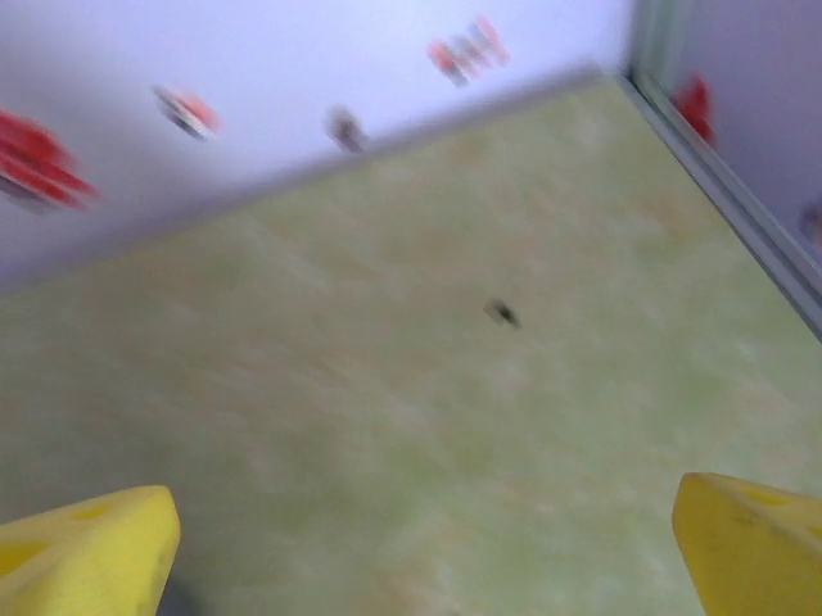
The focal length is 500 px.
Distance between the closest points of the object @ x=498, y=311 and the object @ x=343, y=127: 9.4 inches
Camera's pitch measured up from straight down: 33°
